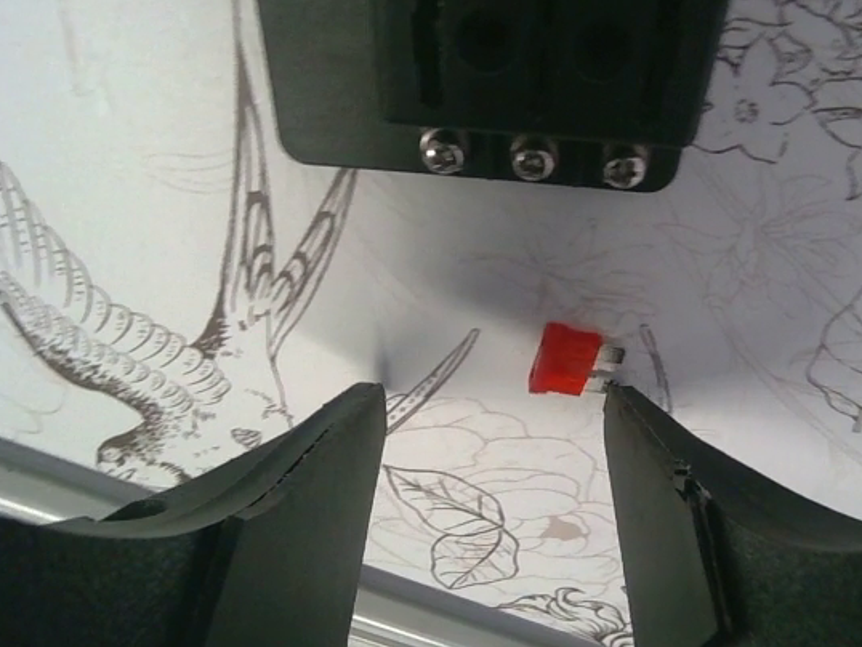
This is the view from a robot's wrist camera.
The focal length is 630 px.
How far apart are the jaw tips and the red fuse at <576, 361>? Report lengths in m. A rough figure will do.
approx. 0.03 meters
